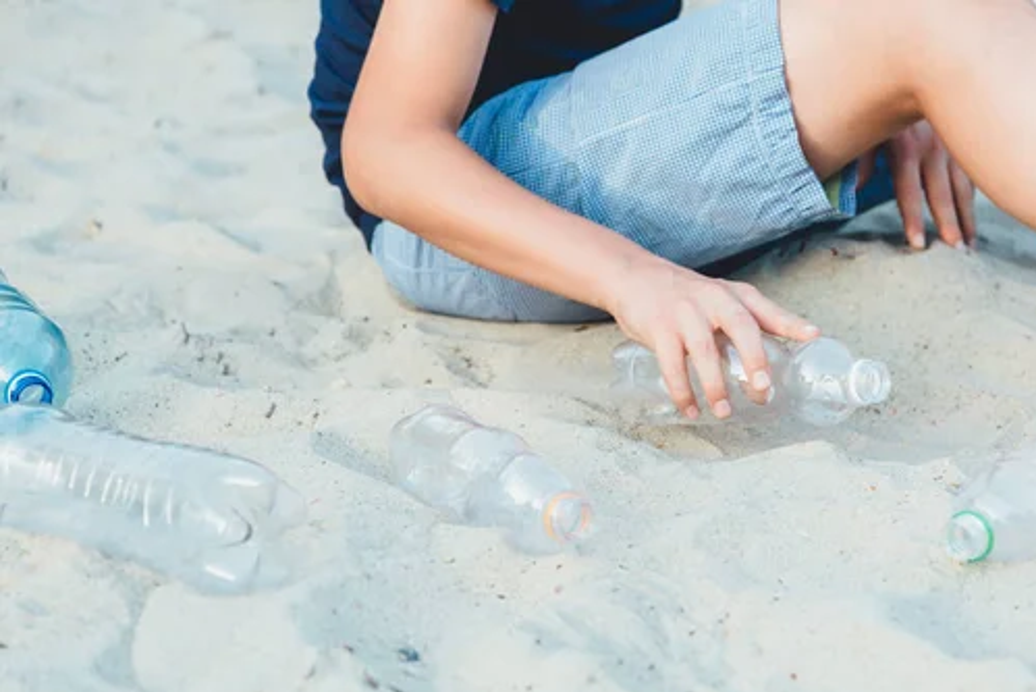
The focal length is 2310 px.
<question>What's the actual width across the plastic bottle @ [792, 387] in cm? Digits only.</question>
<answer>7</answer>
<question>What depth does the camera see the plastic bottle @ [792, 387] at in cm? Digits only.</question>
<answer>185</answer>
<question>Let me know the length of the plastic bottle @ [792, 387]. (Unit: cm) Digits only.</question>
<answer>22</answer>
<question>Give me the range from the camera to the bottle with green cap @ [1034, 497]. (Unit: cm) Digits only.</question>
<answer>164</answer>
